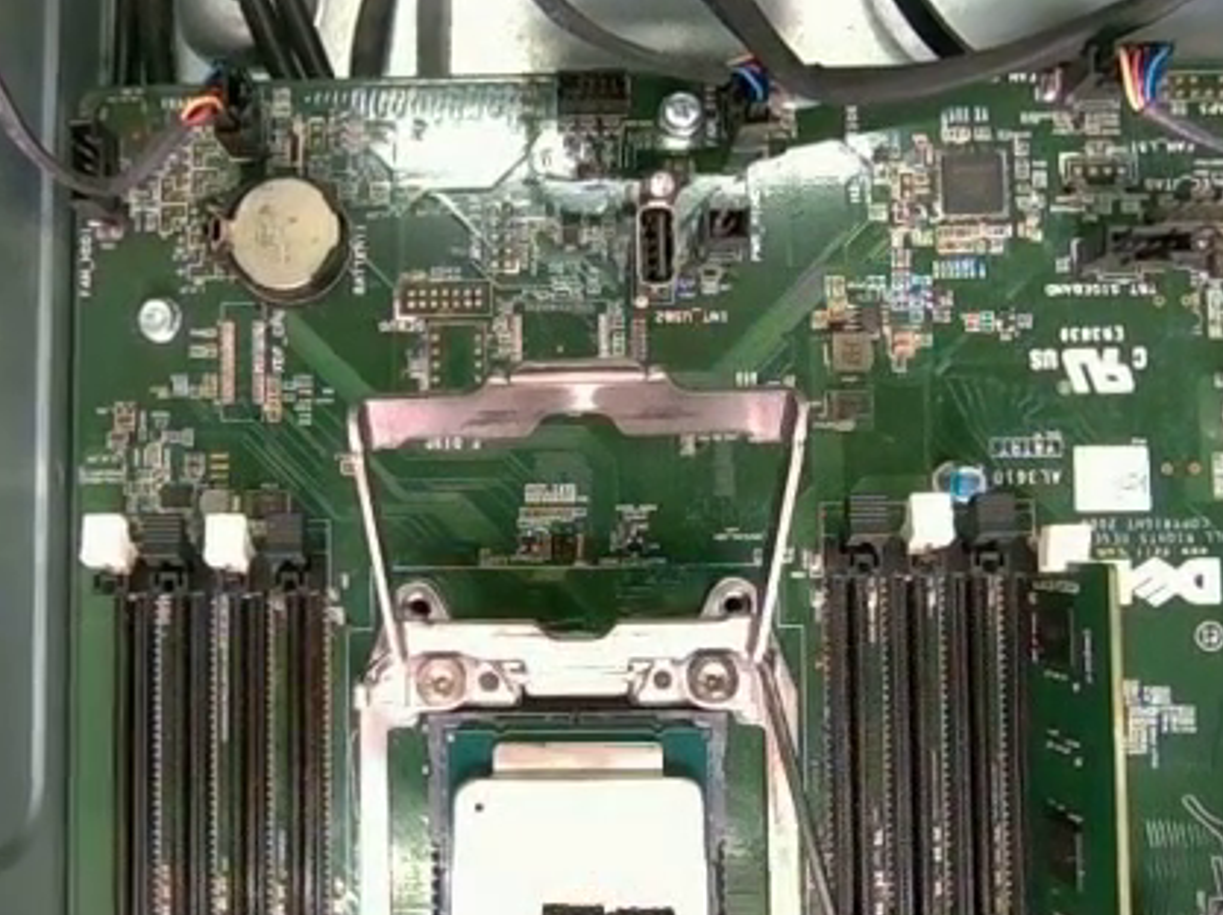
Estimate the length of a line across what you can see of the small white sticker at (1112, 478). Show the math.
Real size ≈ 1.3 cm
Endpoints: (1075, 481), (1148, 476)
Size in pixels = √((1148 − 1075)² + (481 − 476)²) = 73 px
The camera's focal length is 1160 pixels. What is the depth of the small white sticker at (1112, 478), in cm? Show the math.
Distance = focal length × real size ÷ size in pixels = 1160 × 1.3 ÷ 73 = 20.7 cm
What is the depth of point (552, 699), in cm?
19.9
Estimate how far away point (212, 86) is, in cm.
19.3
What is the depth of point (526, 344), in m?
0.208
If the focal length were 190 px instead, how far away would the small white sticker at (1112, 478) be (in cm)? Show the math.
Distance = focal length × real size ÷ size in pixels = 190 × 1.3 ÷ 73 = 3.4 cm
